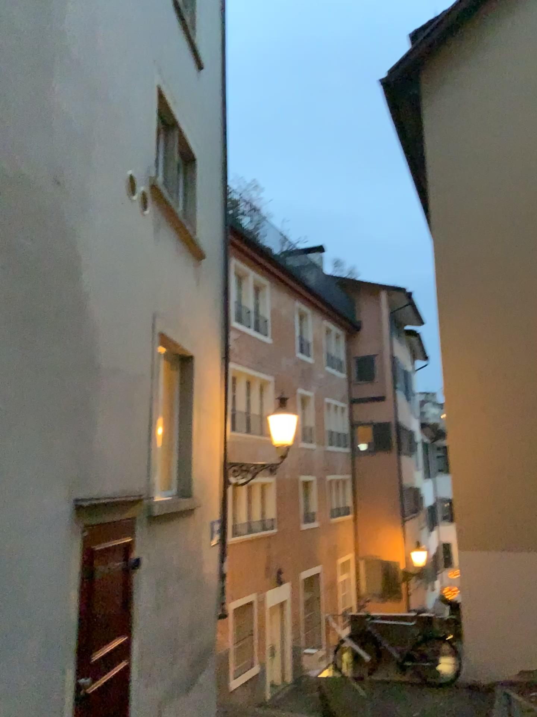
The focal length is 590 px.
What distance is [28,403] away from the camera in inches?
134

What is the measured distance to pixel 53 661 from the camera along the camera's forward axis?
11.8 feet

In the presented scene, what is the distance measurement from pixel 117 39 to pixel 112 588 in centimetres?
423

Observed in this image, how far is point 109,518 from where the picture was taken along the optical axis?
431cm

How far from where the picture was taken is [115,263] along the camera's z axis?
4707 mm

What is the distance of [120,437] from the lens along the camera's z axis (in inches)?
185

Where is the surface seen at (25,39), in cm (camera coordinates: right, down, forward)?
(-136, -175, 335)

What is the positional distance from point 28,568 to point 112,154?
315 cm

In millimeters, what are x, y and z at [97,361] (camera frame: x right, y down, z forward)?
(-1252, 78, 4398)

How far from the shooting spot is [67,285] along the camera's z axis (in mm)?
3939

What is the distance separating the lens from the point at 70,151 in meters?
4.00

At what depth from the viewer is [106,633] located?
4.07m

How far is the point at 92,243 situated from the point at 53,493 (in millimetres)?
1783

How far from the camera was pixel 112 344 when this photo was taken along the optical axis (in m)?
4.62

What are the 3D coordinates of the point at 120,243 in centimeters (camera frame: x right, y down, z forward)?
(-120, -87, 485)
